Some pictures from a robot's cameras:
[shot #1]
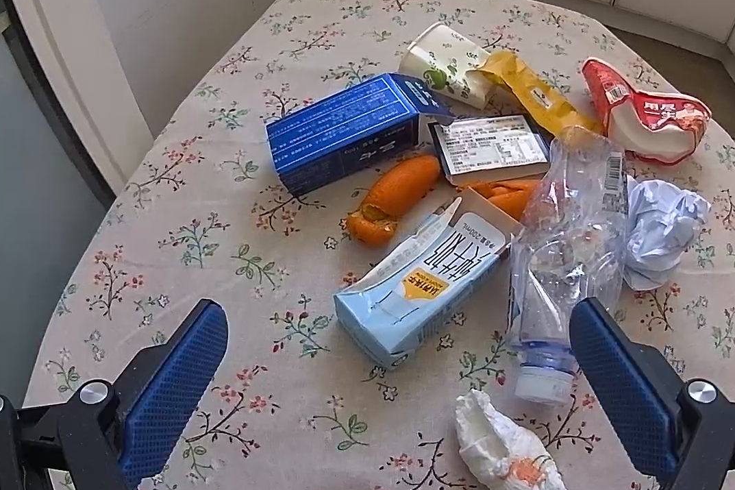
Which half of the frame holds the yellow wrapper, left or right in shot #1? right
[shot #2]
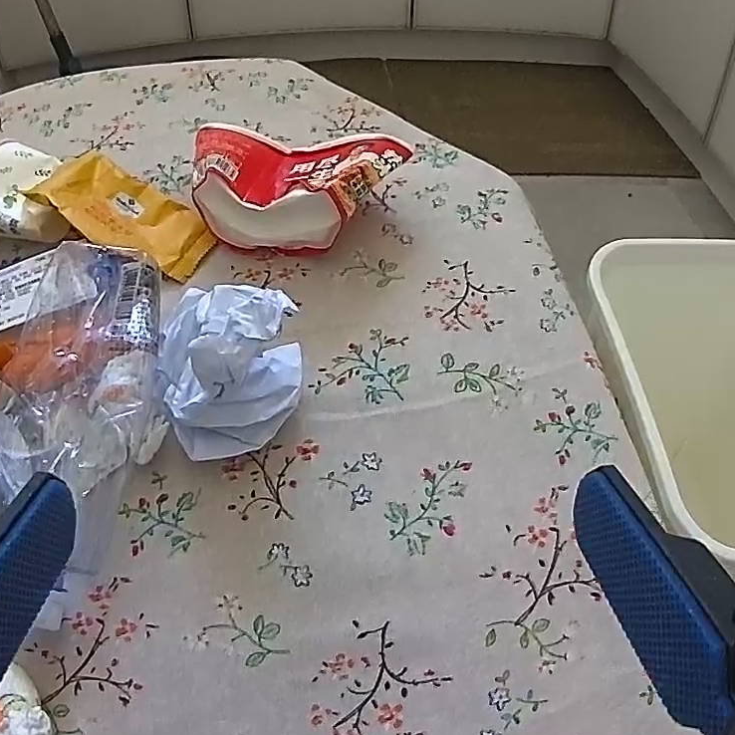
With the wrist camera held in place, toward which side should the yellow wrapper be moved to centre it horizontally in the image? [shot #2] right
